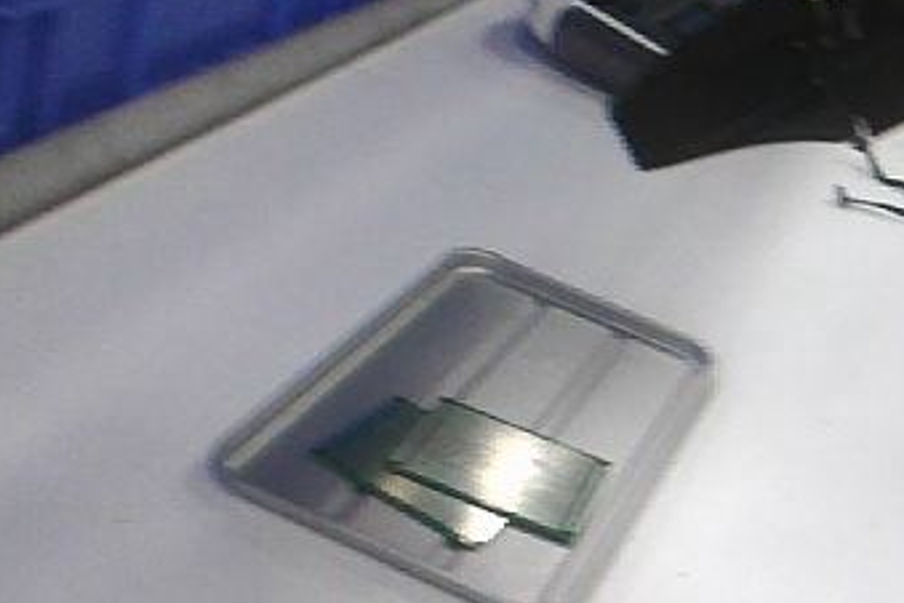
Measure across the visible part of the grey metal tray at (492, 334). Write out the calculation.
Physical size ≈ 15.2 cm
Edge pixels: (329, 355), (644, 500)
Size in pixels = √((644 − 329)² + (500 − 355)²) = 347 px
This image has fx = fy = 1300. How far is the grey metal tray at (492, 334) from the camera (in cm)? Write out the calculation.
Distance = focal length × physical size / size in pixels = 1300 × 15.2 / 347 = 56.9 cm
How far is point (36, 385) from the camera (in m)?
0.52
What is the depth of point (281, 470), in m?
0.51
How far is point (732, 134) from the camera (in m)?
0.40
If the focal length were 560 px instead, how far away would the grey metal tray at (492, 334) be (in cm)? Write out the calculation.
Distance = focal length × physical size / size in pixels = 560 × 15.2 / 347 = 24.5 cm
